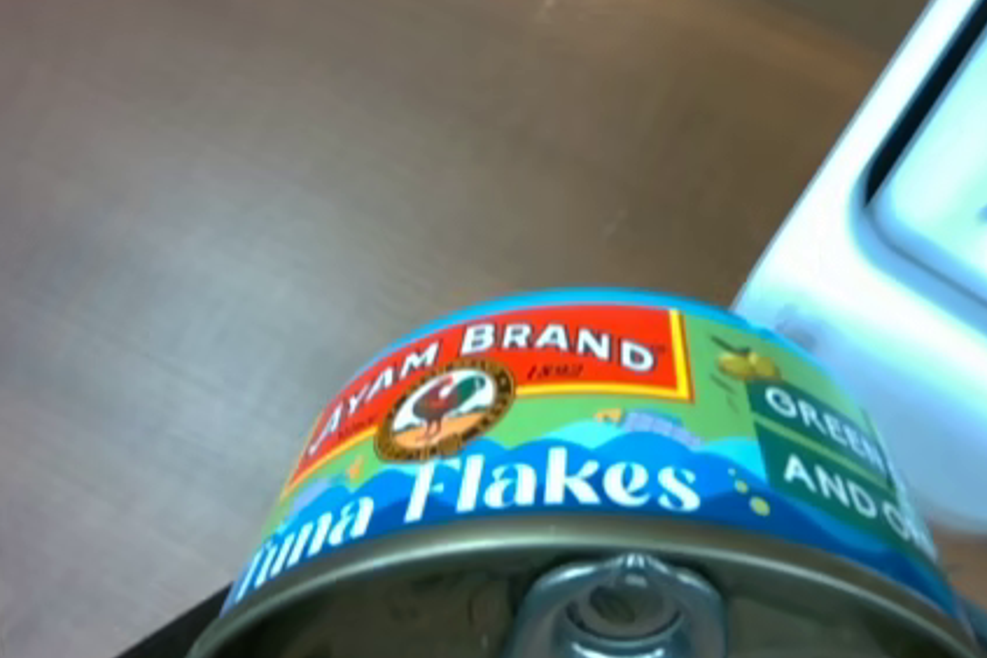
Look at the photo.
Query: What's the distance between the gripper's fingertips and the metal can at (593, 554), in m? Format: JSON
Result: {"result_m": 0.045}
